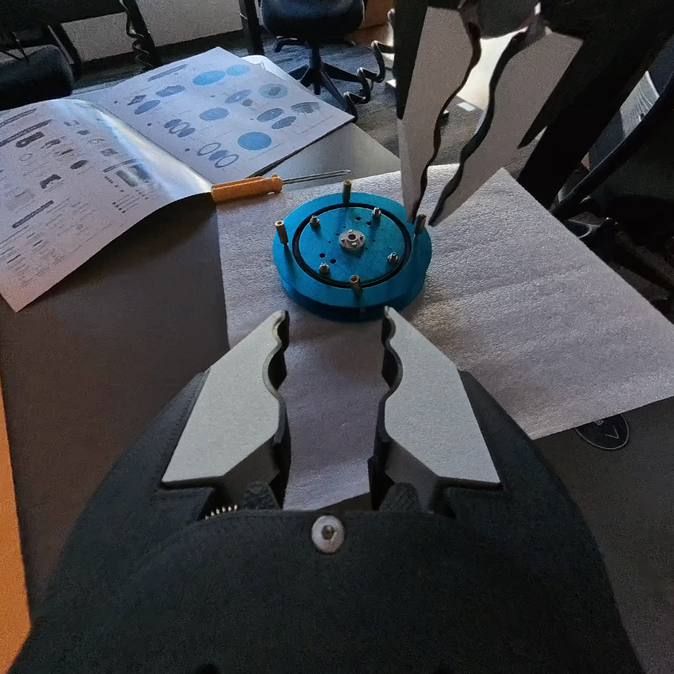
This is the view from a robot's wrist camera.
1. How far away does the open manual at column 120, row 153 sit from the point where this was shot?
approx. 30.2 cm
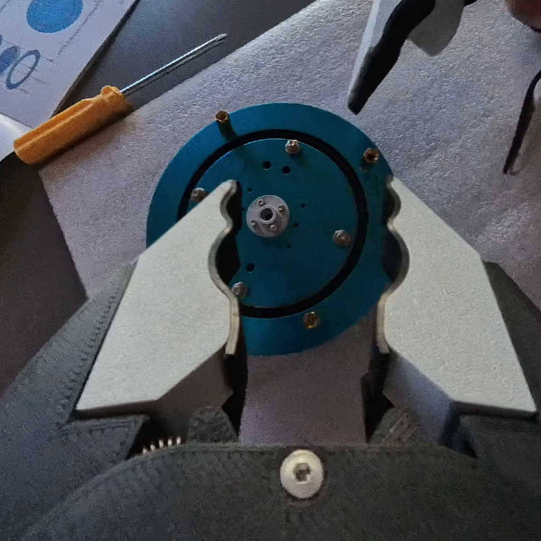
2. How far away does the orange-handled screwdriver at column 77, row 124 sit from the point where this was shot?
approx. 22.5 cm
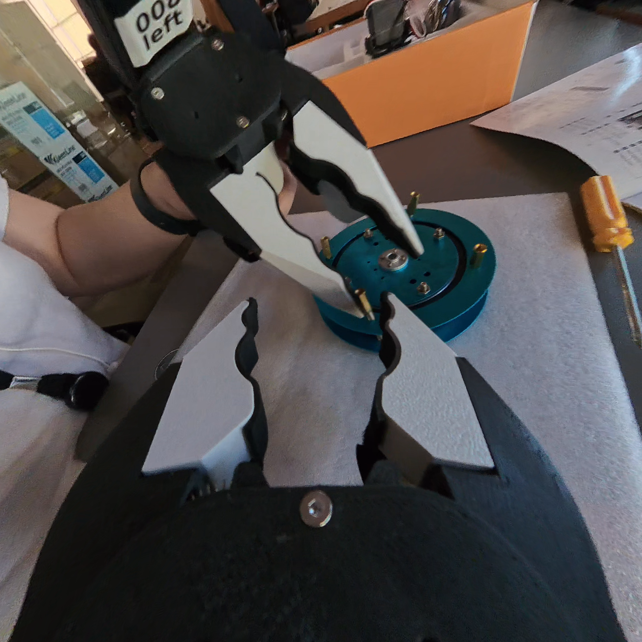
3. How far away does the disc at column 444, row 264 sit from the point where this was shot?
approx. 16.9 cm
